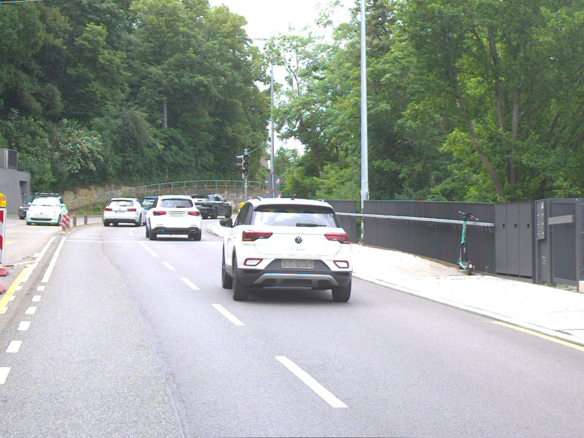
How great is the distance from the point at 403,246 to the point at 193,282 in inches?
455

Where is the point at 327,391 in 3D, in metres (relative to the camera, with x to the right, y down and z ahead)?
(0.28, 1.38, 10.04)

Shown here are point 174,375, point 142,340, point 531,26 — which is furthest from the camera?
point 531,26

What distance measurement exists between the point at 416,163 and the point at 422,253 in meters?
13.6

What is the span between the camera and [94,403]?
9263 mm

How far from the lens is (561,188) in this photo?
87.1ft

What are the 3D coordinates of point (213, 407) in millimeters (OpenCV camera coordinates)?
(-577, 1373, 9178)

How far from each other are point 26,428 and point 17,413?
1.51 feet

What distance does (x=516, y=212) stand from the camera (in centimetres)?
2399

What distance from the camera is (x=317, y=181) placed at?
73275 mm

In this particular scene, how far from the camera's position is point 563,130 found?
26.9 metres

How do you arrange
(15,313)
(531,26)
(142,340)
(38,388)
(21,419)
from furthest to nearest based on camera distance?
(531,26) → (15,313) → (142,340) → (38,388) → (21,419)

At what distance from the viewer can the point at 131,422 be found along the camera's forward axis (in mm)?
8521

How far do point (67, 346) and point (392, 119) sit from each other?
33.6 metres

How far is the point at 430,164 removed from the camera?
5014cm

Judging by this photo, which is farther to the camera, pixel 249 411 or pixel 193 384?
pixel 193 384

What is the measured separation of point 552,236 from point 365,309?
5574mm

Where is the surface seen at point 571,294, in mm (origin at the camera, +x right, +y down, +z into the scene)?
(4563, 1221, 20339)

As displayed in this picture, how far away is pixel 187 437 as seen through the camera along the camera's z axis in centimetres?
808

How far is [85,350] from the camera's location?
12.4m

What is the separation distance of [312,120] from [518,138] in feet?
131

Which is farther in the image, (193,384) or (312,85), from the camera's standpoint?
(312,85)

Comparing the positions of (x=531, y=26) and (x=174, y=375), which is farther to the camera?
(x=531, y=26)
